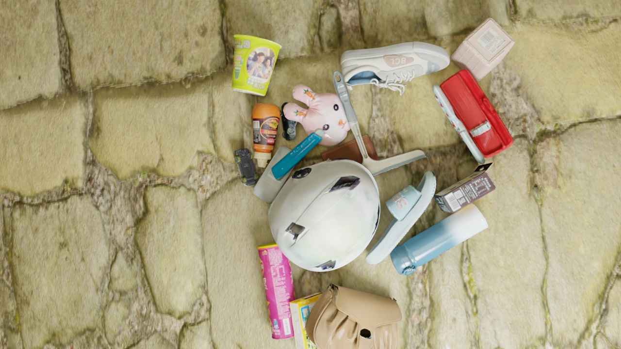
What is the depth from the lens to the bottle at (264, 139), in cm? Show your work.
Edges: (264, 103), (264, 167)
True span parallel to the image plane ≈ 15.0 cm
Span in pixels = 167 - 103 = 64 px
Focal length ≈ 450 px
Distance from the camera = focal length · true span / span in pixels = 450 · 15.0 / 64 = 105.5 cm
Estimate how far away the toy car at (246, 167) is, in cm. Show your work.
Edges: (240, 149), (251, 186)
True span parallel to the image plane ≈ 9.1 cm
Span in pixels = √((251 - 240)² + (186 - 149)²) = 39 px
Distance from the camera = focal length · true span / span in pixels = 450 · 9.1 / 39 = 105.0 cm
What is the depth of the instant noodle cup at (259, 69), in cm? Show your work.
Edges: (257, 36), (257, 95)
True span parallel to the image plane ≈ 13.6 cm
Span in pixels = 95 - 36 = 59 px
Distance from the camera = focal length · true span / span in pixels = 450 · 13.6 / 59 = 103.7 cm
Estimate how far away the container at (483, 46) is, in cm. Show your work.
Edges: (459, 68), (501, 26)
True span parallel to the image plane ≈ 12.8 cm
Span in pixels = √((501 - 459)² + (68 - 26)²) = 59 px
Distance from the camera = focal length · true span / span in pixels = 450 · 12.8 / 59 = 97.6 cm
